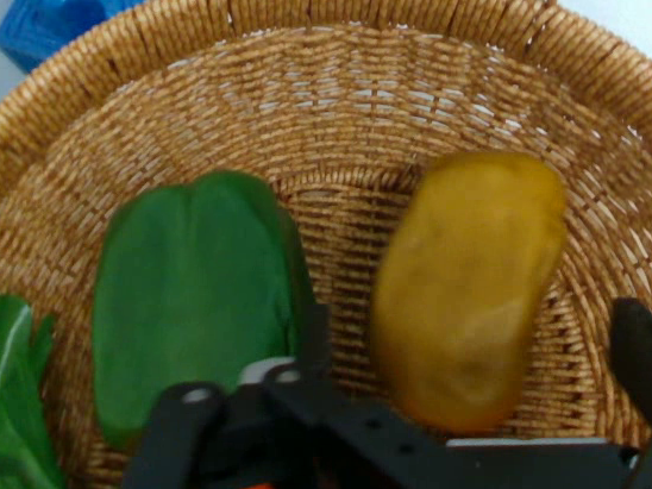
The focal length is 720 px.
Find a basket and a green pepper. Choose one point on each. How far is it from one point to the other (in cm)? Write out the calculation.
Basket: at (320, 77), depth ≈ 26.2 cm
Green pepper: at (204, 294), depth ≈ 21.4 cm
Difference in the image plane ≈ 8.2 cm
Depth difference = 26.2 - 21.4 = 4.8 cm
Total distance = sqrt(difference in the image plane^2 + depth difference^2) = sqrt(8.2^2 + 4.8^2) = 9.5 cm
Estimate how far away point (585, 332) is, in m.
0.26
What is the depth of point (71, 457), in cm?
25.2
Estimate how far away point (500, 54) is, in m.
0.24
